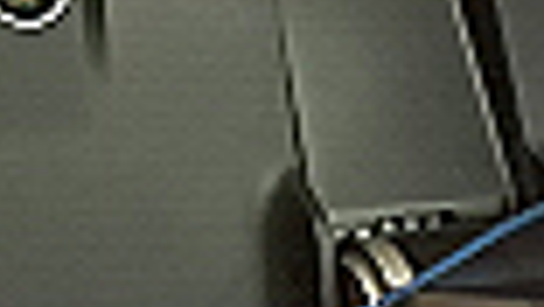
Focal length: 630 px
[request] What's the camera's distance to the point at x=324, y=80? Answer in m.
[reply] About 0.494 metres from the camera.
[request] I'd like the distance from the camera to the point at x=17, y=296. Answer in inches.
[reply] Estimated at 15.1 inches.
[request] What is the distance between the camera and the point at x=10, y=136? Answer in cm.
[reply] I'd estimate 40.1 centimetres.
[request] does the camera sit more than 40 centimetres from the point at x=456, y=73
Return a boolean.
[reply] True
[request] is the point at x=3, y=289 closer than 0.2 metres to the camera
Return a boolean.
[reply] False
